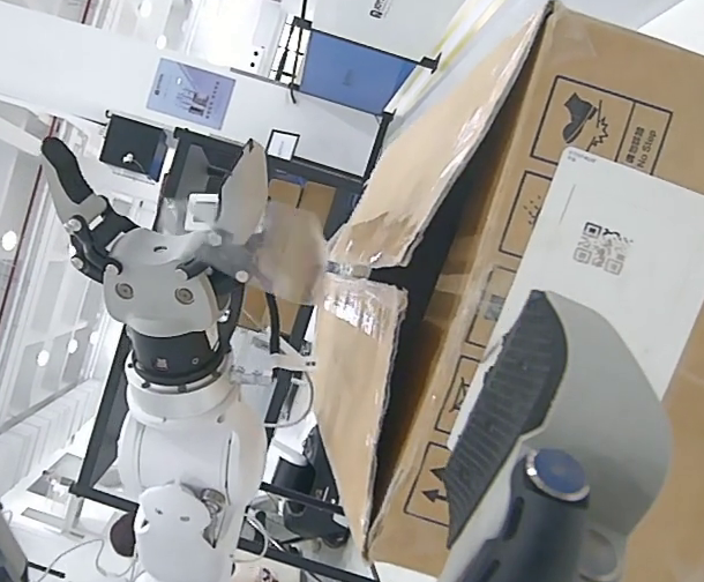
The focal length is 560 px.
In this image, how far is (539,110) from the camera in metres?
0.225

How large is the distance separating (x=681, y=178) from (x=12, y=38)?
16.382ft

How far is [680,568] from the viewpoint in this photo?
0.257m

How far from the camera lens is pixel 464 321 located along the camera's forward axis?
234 mm

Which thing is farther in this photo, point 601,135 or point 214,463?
point 214,463

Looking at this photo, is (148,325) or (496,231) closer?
(496,231)

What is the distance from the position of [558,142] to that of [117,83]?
452.5 centimetres

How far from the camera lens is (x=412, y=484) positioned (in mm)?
241

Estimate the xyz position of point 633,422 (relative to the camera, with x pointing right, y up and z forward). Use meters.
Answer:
(0.038, -0.018, 0.084)

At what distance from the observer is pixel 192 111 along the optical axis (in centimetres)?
411.5

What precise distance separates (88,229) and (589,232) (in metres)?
0.257

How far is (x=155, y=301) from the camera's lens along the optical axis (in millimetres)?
318

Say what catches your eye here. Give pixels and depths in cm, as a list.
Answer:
- white label (637,237): 23.5 cm
- box (600,262): 23.5 cm

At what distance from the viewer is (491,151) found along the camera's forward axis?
0.247 meters

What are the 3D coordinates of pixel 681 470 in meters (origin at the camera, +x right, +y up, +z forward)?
(0.133, -0.073, 0.251)

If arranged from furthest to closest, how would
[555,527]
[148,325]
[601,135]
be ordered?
[148,325], [601,135], [555,527]

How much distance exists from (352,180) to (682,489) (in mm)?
870

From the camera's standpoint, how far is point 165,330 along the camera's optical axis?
325 millimetres
